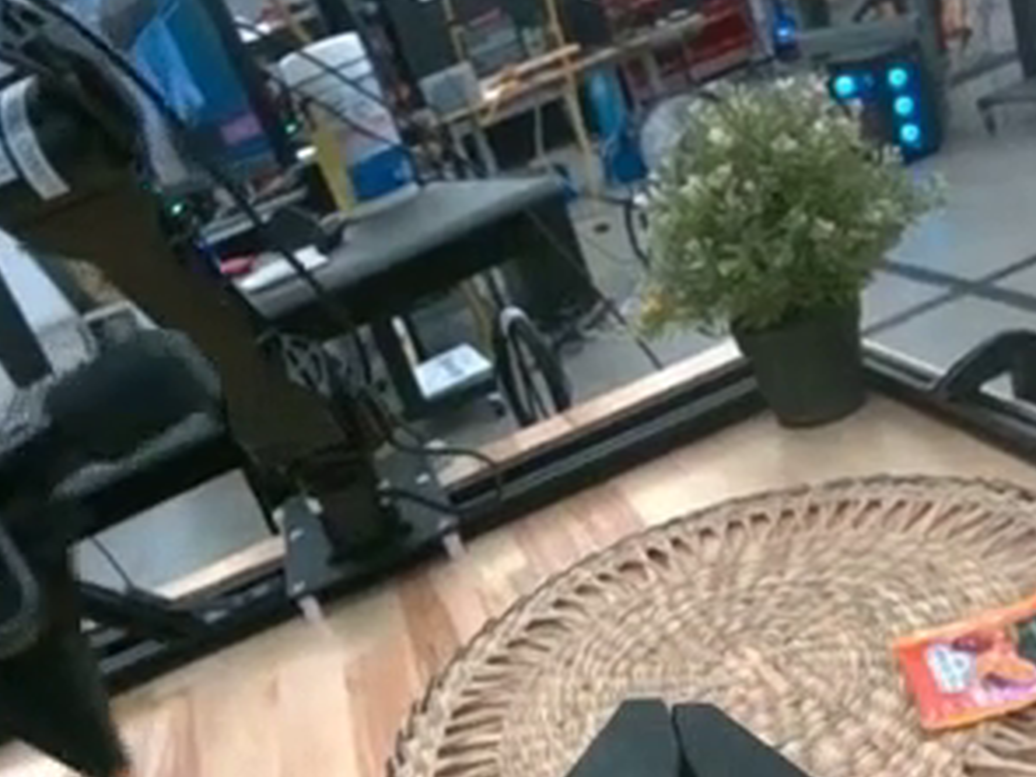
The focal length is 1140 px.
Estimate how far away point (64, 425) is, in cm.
30.6
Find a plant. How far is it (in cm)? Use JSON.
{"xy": [785, 204], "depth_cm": 66.9}
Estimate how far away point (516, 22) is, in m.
4.500
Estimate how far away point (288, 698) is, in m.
0.689
